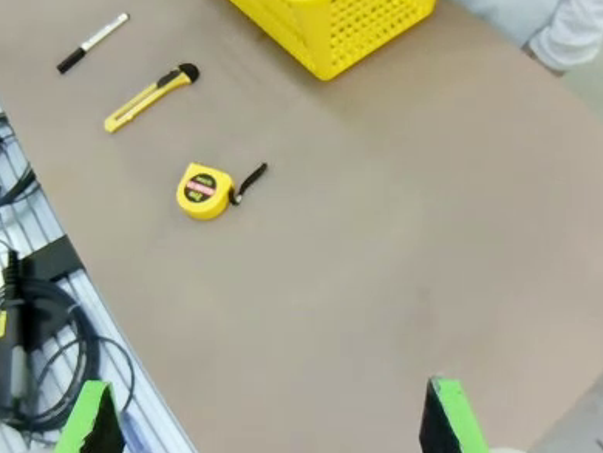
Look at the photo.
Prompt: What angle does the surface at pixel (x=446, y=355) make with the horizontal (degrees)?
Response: Roughly 0 degrees

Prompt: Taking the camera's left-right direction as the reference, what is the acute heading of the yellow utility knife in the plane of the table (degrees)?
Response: Roughly 35 degrees

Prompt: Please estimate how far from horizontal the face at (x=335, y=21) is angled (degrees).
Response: Roughly 81 degrees

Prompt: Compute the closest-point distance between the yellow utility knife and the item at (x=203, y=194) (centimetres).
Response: Roughly 13.1 centimeters

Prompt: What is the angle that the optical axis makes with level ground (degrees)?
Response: Roughly 64 degrees

